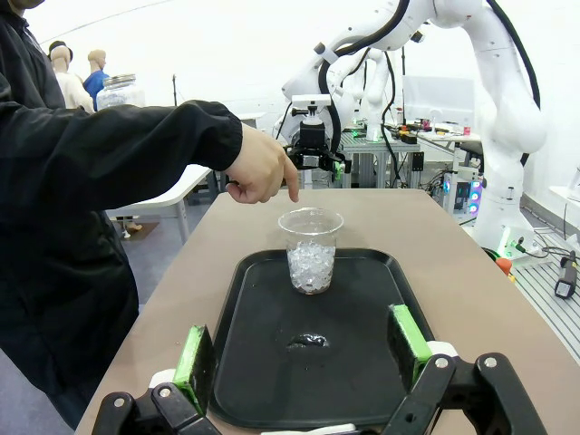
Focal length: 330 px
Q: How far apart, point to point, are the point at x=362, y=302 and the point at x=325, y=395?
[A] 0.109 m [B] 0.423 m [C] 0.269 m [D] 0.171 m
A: D
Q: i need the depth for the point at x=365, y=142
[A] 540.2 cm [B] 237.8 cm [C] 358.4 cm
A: B
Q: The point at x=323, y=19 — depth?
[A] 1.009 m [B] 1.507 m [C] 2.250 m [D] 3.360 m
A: D
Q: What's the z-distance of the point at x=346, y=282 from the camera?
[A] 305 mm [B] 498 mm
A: B
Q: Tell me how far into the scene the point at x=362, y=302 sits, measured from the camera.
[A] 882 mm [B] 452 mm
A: B
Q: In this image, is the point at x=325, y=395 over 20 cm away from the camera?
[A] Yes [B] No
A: A
